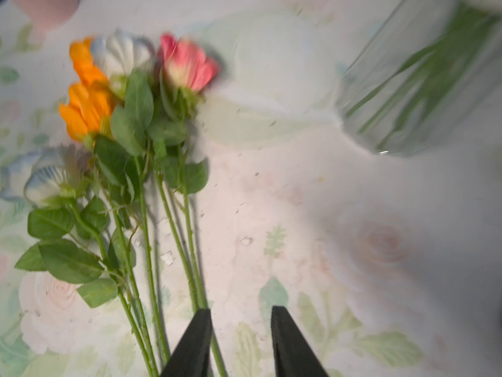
Operator: Quick one: is the thin green rose stem near 158,325 leftward of the tool tip?
Robot: Yes.
Operator: Is the gripper going to be short of the pink tulip near 189,69 even after moving 40 centimeters in the direction it points?
Robot: No.
Operator: Which side would I find the pink tulip near 189,69 on relative to my fingers, left or right?
Robot: Left.
Operator: Please estimate how far the thin green rose stem near 158,325 lies ahead of the gripper tips along its pointing axis.
Robot: About 8.5 centimeters.
Operator: How much up or down, in end-effector terms, separates the jaws' aim from the pink tulip near 189,69?
Robot: Up by 9.9 centimeters.
